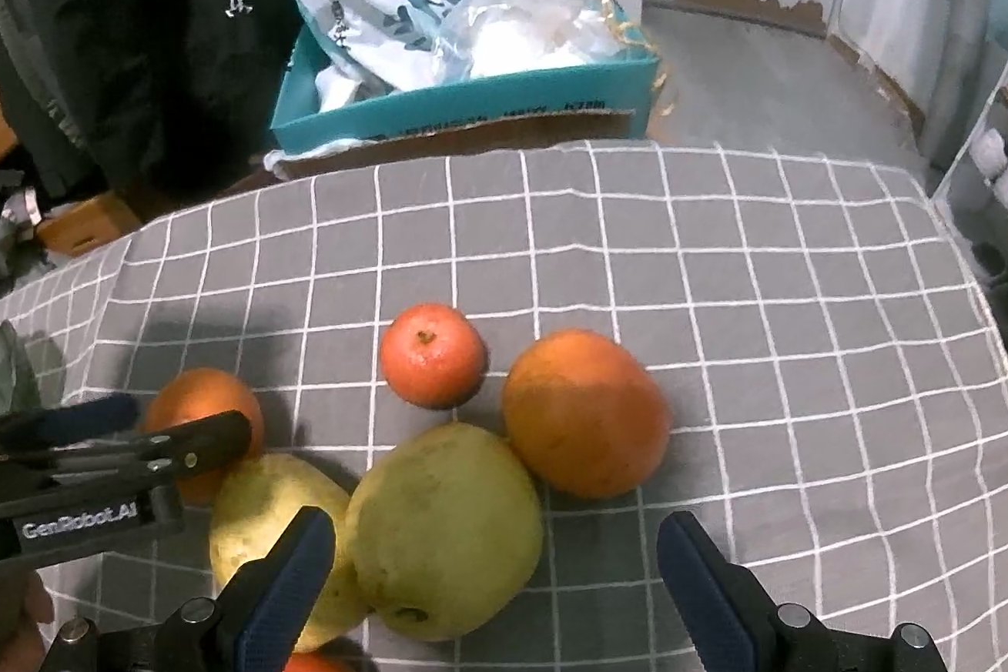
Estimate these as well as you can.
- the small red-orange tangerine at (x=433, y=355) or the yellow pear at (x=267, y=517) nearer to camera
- The yellow pear
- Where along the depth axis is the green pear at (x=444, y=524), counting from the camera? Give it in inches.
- 5.4 inches
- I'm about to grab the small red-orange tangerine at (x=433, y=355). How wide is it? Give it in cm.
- 4.3 centimetres
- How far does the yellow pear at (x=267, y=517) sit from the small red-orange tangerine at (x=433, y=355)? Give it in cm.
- 8.9 centimetres
